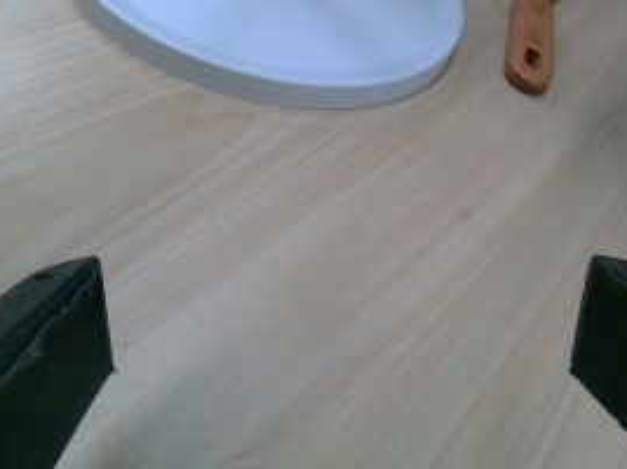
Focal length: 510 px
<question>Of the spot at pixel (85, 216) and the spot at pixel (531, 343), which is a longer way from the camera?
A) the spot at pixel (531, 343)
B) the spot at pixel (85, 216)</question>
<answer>A</answer>
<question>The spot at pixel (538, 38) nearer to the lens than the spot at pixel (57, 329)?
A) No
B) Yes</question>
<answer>A</answer>
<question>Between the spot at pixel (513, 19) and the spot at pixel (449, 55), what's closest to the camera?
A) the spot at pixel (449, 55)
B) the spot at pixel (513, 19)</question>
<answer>A</answer>
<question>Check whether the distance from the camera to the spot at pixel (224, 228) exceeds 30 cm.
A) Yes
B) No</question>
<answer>B</answer>
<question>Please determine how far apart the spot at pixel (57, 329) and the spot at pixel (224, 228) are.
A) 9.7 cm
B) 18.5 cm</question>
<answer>A</answer>
